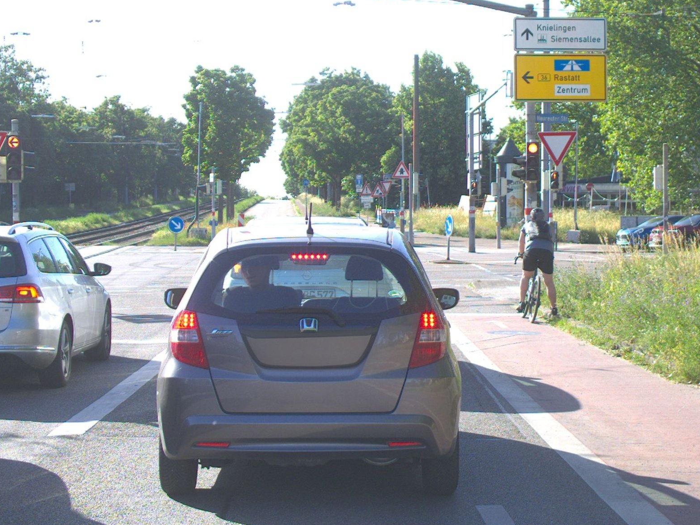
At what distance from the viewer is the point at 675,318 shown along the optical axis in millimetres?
16619

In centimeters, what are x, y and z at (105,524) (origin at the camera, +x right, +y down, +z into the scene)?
(-124, 132, 783)

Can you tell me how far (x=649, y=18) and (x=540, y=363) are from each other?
205 ft

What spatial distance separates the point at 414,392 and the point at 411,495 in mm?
679

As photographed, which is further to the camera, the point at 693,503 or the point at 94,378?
the point at 94,378

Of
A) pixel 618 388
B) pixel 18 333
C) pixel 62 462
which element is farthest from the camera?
pixel 618 388

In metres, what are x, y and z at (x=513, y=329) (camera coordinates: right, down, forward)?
(2.29, 0.93, 21.49)

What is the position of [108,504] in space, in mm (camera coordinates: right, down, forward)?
(-1310, 1305, 8369)

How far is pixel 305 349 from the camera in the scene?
8.13 m

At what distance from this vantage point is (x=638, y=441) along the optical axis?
10891 mm

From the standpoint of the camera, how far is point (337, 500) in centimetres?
845

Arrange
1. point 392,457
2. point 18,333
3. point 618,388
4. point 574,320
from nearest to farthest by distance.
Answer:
1. point 392,457
2. point 18,333
3. point 618,388
4. point 574,320

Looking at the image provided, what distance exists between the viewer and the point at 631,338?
59.1 ft

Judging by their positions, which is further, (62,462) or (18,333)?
(18,333)

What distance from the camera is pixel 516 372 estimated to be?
1595 centimetres

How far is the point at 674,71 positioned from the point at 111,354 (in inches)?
2506

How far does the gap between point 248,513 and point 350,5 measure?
2181 cm

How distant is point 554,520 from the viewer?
7.97 metres

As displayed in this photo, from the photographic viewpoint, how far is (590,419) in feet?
40.3

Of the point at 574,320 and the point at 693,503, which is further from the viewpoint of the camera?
the point at 574,320

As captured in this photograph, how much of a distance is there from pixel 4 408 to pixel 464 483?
5.36 metres

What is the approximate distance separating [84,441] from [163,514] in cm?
264

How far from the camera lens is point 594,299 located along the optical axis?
21.6 metres
